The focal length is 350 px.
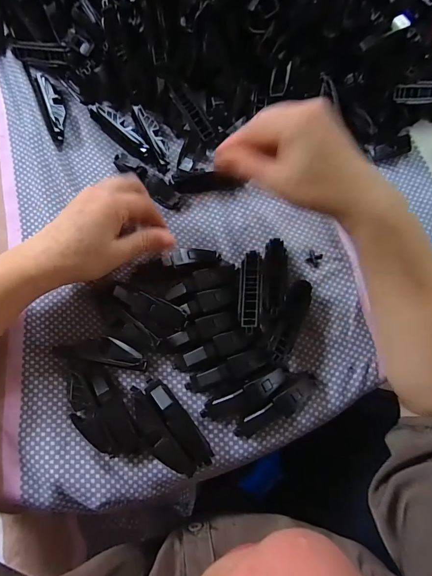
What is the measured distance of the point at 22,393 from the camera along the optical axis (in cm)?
26.2

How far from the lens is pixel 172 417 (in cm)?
26.9

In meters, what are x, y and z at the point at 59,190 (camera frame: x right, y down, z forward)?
(-0.154, -0.095, 0.331)

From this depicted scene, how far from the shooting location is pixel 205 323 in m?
0.293

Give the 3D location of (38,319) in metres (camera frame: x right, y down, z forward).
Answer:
(-0.159, 0.029, 0.291)

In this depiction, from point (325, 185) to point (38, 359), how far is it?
0.260 m

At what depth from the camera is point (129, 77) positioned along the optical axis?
364 millimetres

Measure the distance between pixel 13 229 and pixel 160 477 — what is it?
0.261 m

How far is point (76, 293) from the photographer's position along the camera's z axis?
0.303 m

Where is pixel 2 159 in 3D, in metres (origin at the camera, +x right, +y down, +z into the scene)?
(-0.218, -0.130, 0.338)

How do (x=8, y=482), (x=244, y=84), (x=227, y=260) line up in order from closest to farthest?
1. (x=8, y=482)
2. (x=227, y=260)
3. (x=244, y=84)

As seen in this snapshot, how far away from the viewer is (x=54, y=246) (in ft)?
0.807

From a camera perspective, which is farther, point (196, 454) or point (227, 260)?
point (227, 260)

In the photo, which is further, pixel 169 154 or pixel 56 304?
pixel 169 154

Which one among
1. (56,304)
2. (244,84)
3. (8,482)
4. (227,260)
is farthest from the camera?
(244,84)

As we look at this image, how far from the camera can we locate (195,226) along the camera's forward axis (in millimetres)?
347

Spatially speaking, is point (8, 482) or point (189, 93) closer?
point (8, 482)

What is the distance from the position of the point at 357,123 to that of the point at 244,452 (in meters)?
0.341

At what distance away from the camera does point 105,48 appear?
1.166 ft

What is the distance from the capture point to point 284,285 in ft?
1.020

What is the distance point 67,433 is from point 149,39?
1.229 ft

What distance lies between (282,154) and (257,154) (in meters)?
0.019

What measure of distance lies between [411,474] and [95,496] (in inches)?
9.26
